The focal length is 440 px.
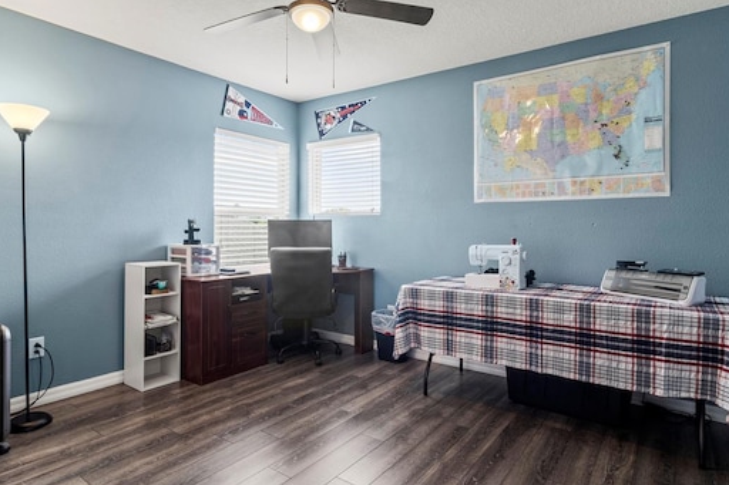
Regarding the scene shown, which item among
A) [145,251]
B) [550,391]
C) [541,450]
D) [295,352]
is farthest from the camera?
[295,352]

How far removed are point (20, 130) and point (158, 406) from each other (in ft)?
6.18

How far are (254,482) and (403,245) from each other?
2.60 metres

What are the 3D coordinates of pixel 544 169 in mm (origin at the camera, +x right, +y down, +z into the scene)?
(1368, -546, 3437)

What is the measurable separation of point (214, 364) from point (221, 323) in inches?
12.7

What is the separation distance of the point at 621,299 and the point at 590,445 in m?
0.85

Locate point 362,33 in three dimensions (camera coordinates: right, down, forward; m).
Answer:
(-0.02, -1.47, 3.19)

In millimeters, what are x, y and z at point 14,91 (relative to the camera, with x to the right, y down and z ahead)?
(-2230, -957, 2784)

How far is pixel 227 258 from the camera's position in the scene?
420 cm

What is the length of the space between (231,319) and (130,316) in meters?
0.74

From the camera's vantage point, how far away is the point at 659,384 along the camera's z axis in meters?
2.31

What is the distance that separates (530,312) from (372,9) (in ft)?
6.28

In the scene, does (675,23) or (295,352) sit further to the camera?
(295,352)

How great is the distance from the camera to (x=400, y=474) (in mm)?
2075

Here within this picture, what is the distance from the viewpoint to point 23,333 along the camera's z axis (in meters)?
2.78

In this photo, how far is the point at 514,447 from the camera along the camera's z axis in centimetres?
238

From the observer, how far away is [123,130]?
3332mm

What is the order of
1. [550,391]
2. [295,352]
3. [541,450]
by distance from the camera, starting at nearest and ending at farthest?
1. [541,450]
2. [550,391]
3. [295,352]

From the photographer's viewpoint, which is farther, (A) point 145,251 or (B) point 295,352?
(B) point 295,352

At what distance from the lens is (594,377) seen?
8.19 feet

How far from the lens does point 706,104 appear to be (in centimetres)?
290

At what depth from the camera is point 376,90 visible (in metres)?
4.34

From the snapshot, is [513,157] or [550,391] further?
[513,157]
